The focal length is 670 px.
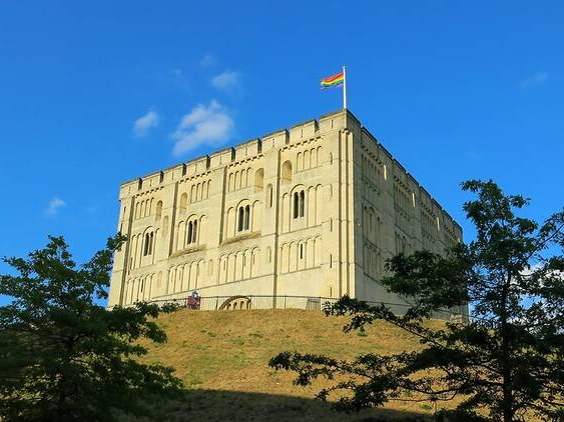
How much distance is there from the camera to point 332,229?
4605 cm

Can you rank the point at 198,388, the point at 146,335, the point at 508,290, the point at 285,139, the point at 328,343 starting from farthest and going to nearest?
the point at 285,139
the point at 328,343
the point at 198,388
the point at 146,335
the point at 508,290

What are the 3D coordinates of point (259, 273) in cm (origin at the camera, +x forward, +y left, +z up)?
(4871, 159, -451)

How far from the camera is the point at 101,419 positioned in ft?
45.4

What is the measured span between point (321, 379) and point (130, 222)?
40086 millimetres

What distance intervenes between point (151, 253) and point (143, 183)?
7.43 m

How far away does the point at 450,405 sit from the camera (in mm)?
21080

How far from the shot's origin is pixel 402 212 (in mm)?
55834

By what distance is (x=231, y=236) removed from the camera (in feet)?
172

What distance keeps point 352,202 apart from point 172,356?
70.7 feet

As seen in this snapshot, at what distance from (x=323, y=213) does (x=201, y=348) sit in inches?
785

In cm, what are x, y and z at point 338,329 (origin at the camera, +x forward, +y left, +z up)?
(3182, -265, -561)

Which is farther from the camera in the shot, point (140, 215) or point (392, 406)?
point (140, 215)

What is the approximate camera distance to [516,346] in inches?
443

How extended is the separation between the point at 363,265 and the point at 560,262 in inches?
1359

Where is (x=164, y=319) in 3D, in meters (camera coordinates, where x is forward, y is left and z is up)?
(34.15, 5.90, -5.48)

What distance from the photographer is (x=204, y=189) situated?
56.3m

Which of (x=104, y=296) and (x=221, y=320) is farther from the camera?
(x=221, y=320)

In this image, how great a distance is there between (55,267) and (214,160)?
136ft

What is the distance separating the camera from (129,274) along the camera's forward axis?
58307mm

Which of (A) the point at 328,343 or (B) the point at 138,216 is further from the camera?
(B) the point at 138,216

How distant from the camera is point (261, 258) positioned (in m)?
49.1

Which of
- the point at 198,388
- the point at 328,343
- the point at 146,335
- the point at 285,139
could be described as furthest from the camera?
the point at 285,139
